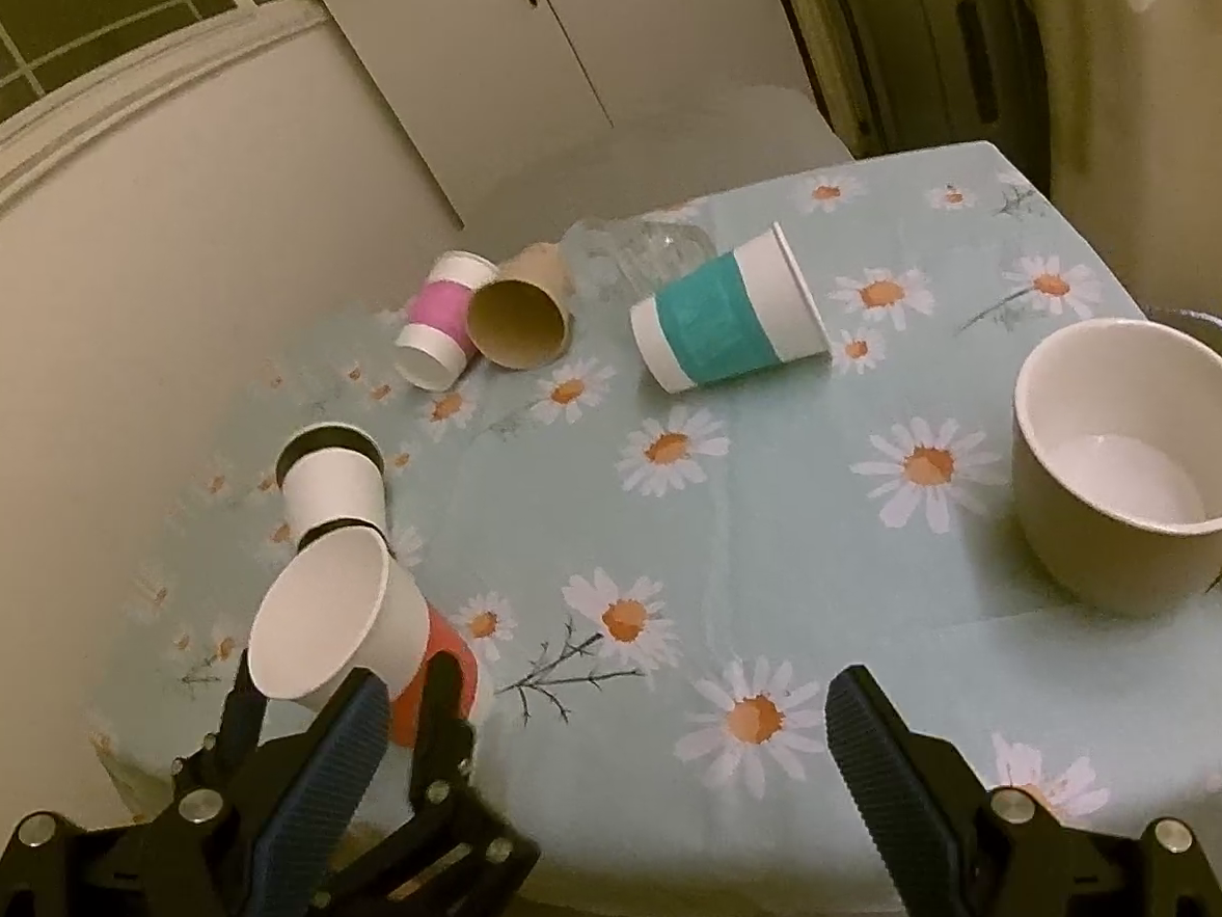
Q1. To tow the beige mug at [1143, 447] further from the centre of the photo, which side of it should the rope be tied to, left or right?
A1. Right

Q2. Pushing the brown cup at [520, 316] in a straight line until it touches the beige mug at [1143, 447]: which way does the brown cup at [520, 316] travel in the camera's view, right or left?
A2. Right

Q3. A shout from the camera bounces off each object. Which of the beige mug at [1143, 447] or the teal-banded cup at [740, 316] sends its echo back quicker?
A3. The beige mug

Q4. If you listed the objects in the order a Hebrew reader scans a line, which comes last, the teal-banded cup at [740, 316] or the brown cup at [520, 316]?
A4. The brown cup

